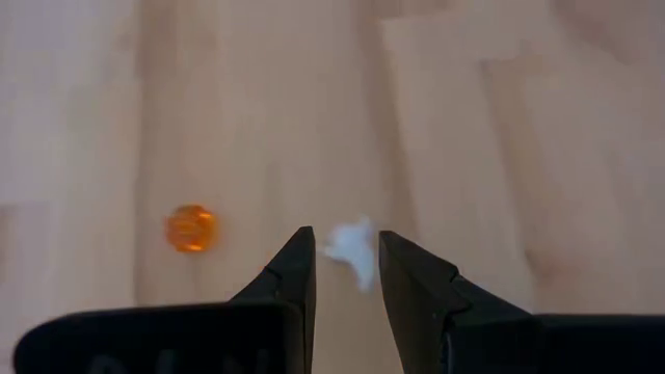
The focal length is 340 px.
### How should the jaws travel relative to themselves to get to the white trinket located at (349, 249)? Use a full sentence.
Using the gripper's own axes, the move from the fingertips to the white trinket located at (349, 249) is 0.3 cm left, 2.5 cm down and 4.2 cm forward.

